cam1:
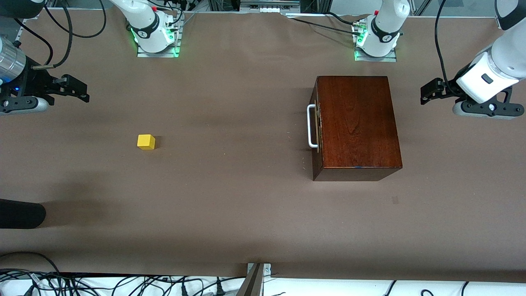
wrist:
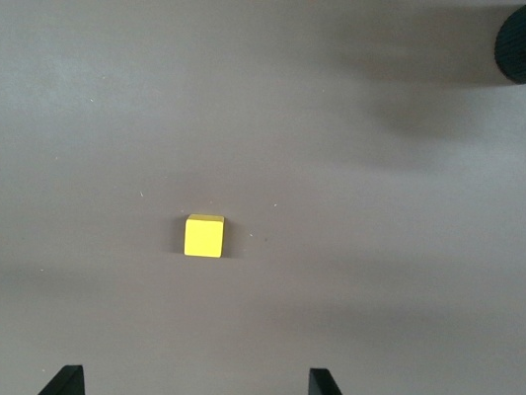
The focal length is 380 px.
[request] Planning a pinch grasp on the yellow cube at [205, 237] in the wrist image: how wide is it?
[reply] In reality, the yellow cube at [205, 237] in the wrist image is 2.1 inches wide.
